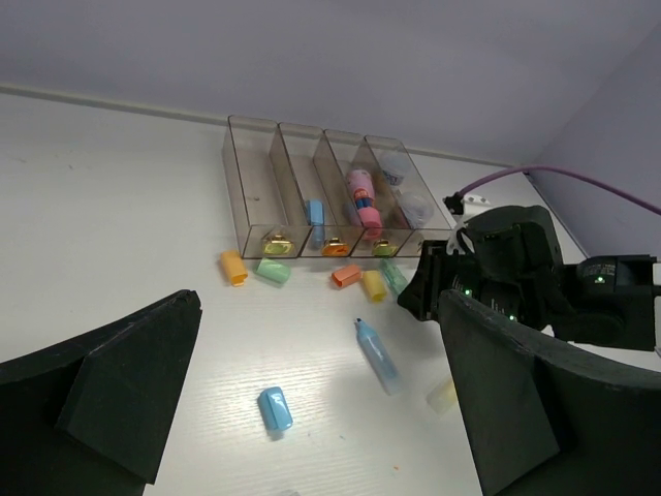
Would you say the blue marker is less than 200 millimeters from the gripper's fingertips?
1. No
2. Yes
=> 1
distance from fingertips to the blue cap?
1. 510 millimeters
2. 905 millimeters
3. 1606 millimeters
4. 288 millimeters
=> 4
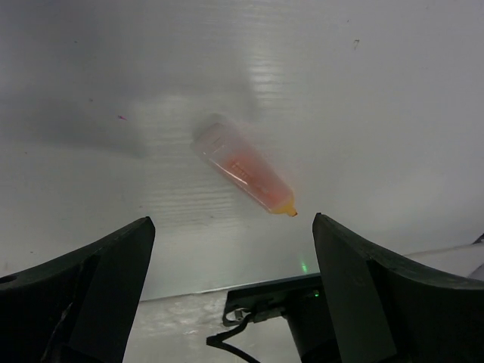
Would you say the marker seen at (243, 168) is less than 23 millimeters from the gripper's fingertips?
1. No
2. Yes
=> 1
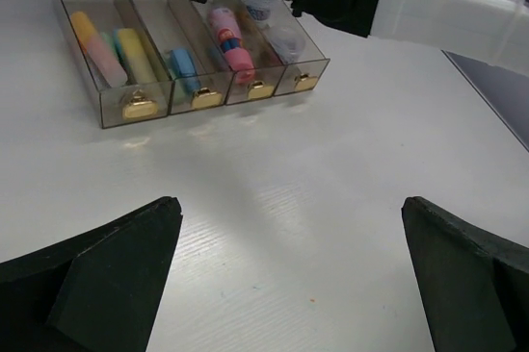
Would you say the containers seen at (91, 71) is less than 250 millimeters from the gripper's fingertips?
1. Yes
2. No
=> 2
